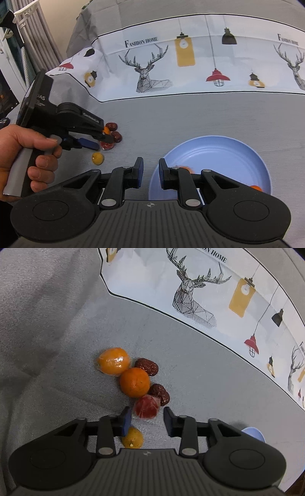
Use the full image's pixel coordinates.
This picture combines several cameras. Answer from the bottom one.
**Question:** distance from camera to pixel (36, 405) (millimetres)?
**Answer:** 140 millimetres

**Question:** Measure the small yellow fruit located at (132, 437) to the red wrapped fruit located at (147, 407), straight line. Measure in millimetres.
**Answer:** 40 millimetres

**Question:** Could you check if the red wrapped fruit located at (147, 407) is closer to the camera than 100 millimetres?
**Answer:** No

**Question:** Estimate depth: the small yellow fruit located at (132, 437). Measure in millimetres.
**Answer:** 151 millimetres

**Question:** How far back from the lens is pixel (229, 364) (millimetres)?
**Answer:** 290 millimetres

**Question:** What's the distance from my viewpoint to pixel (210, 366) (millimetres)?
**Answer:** 265 millimetres

